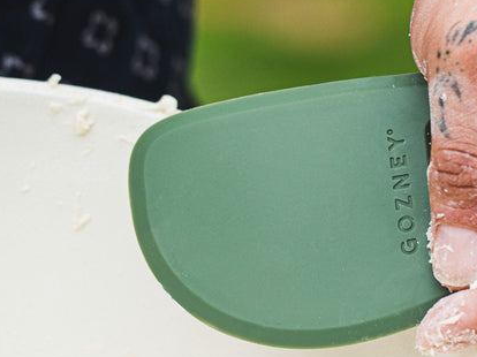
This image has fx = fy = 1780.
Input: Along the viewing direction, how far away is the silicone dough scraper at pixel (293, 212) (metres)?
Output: 0.693 metres
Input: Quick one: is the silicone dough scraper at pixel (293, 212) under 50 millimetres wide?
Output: no
